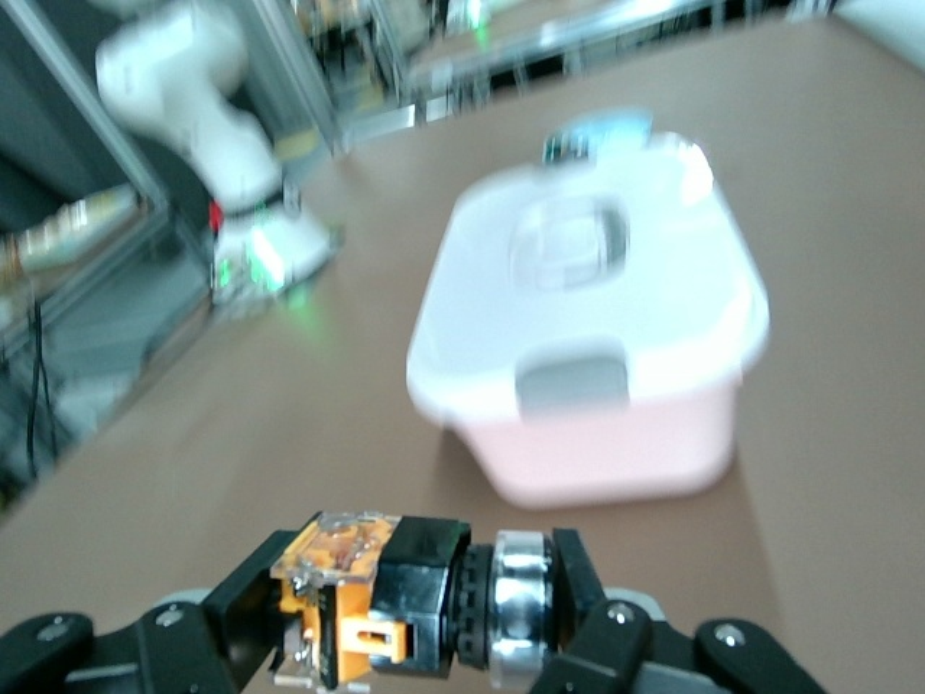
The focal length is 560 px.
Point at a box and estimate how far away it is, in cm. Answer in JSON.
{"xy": [607, 347], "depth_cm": 35.0}
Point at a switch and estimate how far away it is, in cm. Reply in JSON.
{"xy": [390, 593], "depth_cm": 12.5}
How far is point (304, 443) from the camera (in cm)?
61.3
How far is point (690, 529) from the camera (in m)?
0.395
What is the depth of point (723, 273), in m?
0.363
